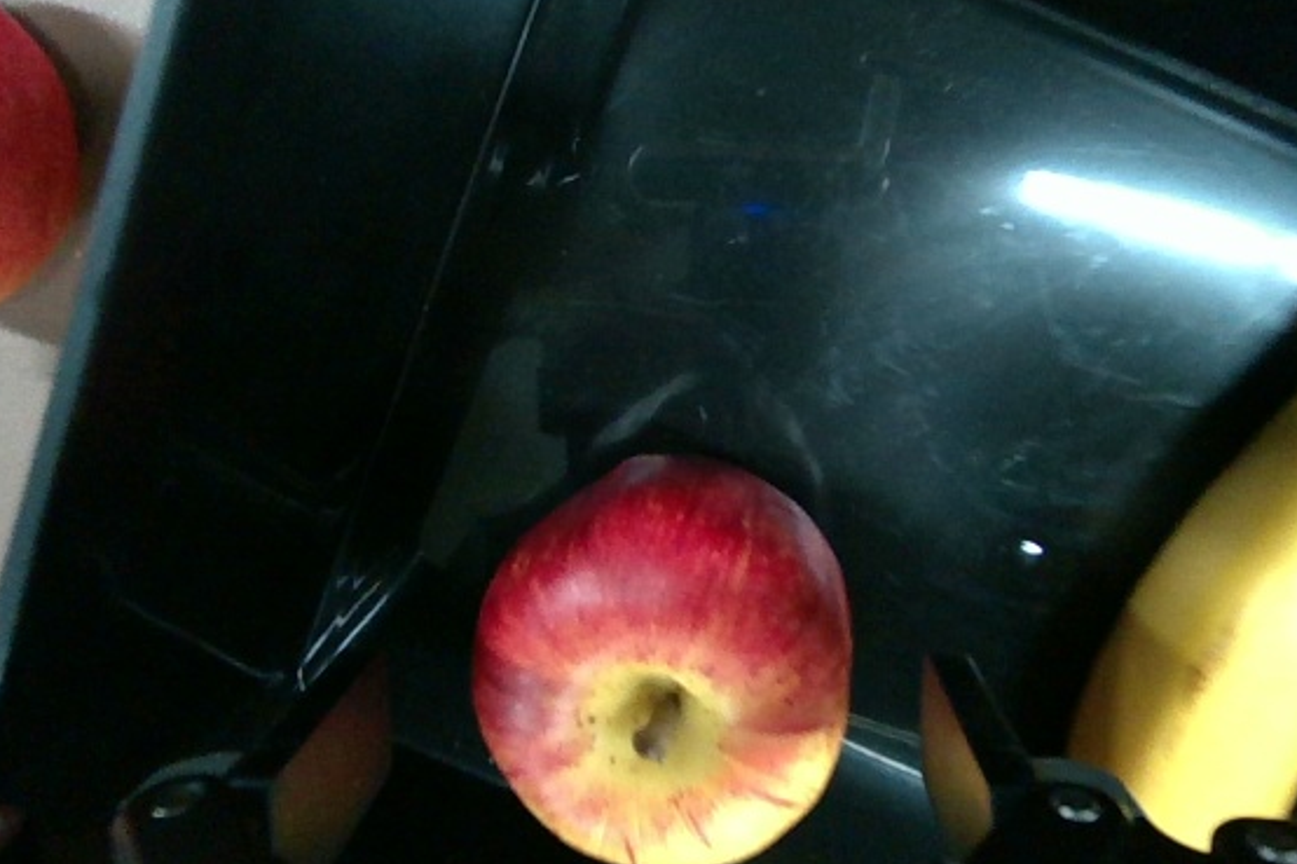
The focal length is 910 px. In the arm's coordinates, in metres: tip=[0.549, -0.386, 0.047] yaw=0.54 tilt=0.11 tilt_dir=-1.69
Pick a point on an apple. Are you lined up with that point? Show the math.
Apple: pixel (661, 682)
Going straight down, the gripper lands at: (655, 702)
Gap right in the picture ≈ 0.003 m
Gap up in the picture ≈ 0.011 m
Picture right, in the arm's axes = (cos(yaw), sin(yaw)) = (cos(0.54), sin(0.54)) = (0.858, 0.514)
Picture up, in the arm's axes = (-sin(yaw), cos(yaw)) = (-0.514, 0.858)
Move = gap right × picture right + gap up × picture up = 0.003 × (0.858, 0.514) + 0.011 × (-0.514, 0.858) = (-0.003, 0.011) m
New position = tip + move = (0.549, -0.386) + (-0.003, 0.011) = (0.546, -0.375) m
Length of the move = √((-0.003)² + 0.011²) = 0.011 m
Lined up (within 0.02 m)? 0.011 < 0.02, so yes
